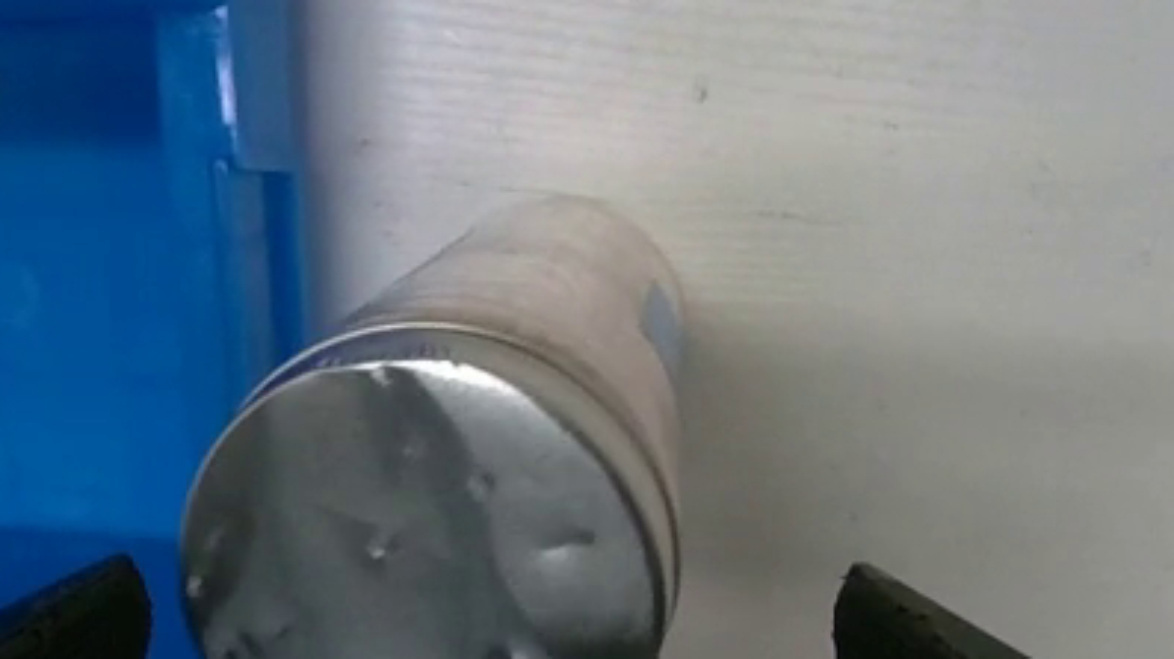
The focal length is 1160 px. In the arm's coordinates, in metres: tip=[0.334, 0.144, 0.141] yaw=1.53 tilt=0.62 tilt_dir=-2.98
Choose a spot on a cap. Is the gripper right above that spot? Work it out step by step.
Cap: at (427, 554)
Spot straight below the gripper: (487, 589)
Offset right in the image ≈ -0.002 m
Offset up in the image ≈ 0.012 m
Image right, in the arm's axes = (cos(yaw), sin(yaw)) = (cos(1.53), sin(1.53)) = (0.041, 0.999)
Image up, in the arm's axes = (-sin(yaw), cos(yaw)) = (-0.999, 0.041)
Move = offset right · image right + offset up · image up = -0.002 · (0.041, 0.999) + 0.012 · (-0.999, 0.041) = (-0.012, -0.002) m
Goal = tip + move = (0.334, 0.144) + (-0.012, -0.002) = (0.322, 0.142) m
Length of the move = √((-0.012)² + (-0.002)²) = 0.012 m
Lined up (within 0.02 m)? 0.012 < 0.02, so yes
